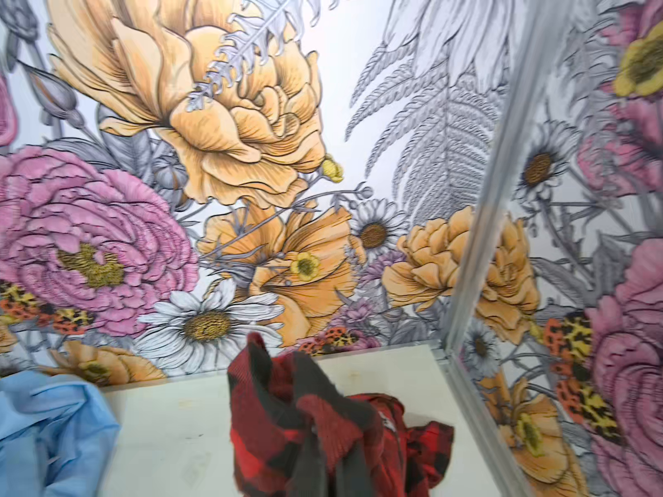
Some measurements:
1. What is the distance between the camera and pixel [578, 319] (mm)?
Around 373 mm.
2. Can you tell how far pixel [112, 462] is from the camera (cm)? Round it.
Around 49 cm.
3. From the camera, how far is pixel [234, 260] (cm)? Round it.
Around 52 cm.
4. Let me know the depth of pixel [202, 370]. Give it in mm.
Around 636 mm.
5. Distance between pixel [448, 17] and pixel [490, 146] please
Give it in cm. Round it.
Around 19 cm.
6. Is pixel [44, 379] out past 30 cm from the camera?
Yes.
